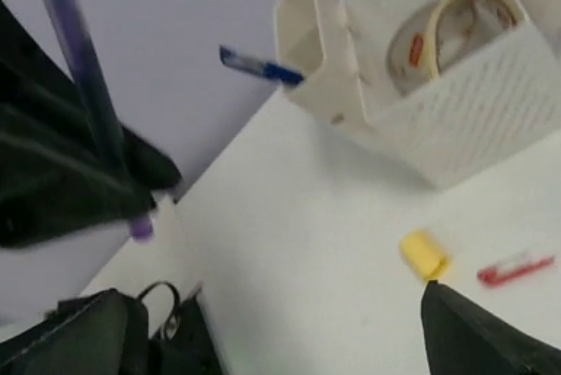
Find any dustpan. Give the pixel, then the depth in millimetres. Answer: not in this picture
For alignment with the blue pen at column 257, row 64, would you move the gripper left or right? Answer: left
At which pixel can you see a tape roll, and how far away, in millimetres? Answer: column 453, row 26, 465mm
